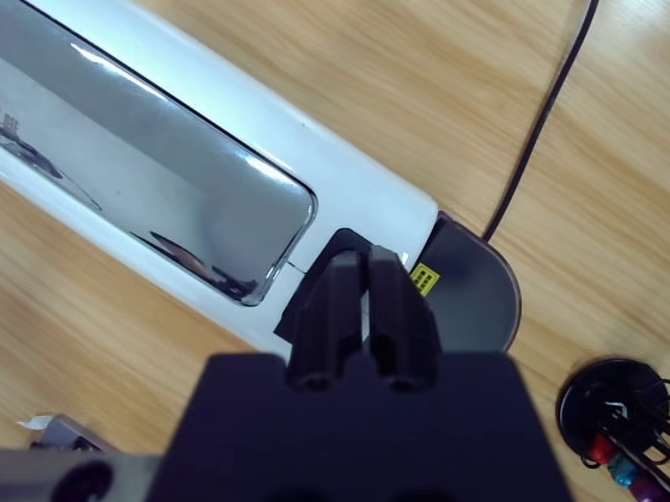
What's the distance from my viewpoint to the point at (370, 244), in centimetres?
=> I'd estimate 13.0 centimetres.
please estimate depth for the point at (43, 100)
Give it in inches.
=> Maybe 5.4 inches.
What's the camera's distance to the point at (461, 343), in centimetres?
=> The camera is 17.8 centimetres from the point at (461, 343).
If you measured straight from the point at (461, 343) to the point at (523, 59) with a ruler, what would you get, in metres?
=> Estimated: 0.288 metres.
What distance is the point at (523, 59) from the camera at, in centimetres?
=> Roughly 32.3 centimetres.
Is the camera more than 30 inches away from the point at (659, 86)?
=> no
